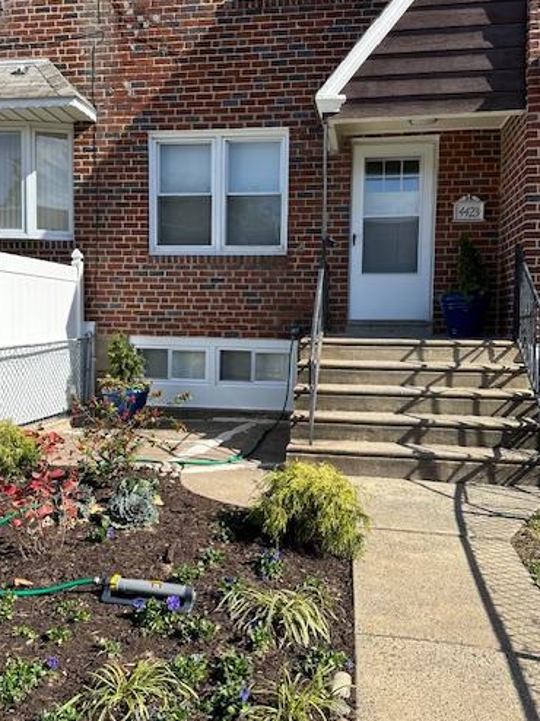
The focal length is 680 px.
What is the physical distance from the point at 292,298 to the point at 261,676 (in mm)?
6323

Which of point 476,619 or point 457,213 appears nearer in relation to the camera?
point 476,619

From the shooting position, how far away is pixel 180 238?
9110mm

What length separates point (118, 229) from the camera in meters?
9.06

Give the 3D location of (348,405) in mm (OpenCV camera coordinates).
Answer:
(748, 425, 6528)

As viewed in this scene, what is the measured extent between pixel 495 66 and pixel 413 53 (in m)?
0.84

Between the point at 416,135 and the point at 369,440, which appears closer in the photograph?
the point at 369,440

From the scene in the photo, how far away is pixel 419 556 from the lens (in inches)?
166

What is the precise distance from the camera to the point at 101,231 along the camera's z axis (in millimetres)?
9099

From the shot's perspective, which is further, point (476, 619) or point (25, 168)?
point (25, 168)

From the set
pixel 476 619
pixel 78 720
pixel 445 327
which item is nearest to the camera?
pixel 78 720

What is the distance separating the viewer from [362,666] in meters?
2.96

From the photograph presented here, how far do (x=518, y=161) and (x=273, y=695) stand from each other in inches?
246

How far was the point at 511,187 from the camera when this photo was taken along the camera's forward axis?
7560 millimetres

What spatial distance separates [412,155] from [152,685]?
24.1 feet

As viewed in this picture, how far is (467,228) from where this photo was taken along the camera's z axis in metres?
8.35

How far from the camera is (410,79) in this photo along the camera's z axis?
701cm

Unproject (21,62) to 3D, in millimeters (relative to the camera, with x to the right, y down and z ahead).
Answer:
(-3374, -4047, 9043)

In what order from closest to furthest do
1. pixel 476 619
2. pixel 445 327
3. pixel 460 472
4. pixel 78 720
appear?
1. pixel 78 720
2. pixel 476 619
3. pixel 460 472
4. pixel 445 327

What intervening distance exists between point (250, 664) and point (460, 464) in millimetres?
3451

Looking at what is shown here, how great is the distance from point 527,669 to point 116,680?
1.75m

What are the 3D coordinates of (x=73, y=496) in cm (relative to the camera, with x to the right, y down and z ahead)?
(-128, 89, 442)

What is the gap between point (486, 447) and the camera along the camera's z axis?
19.7 ft
